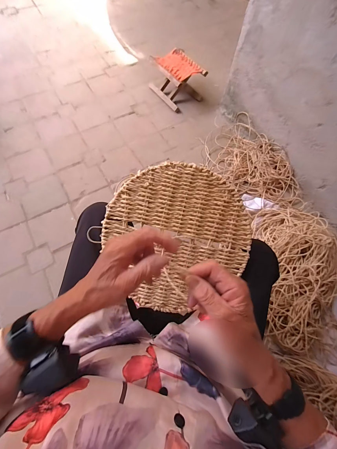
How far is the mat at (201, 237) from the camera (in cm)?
42.8
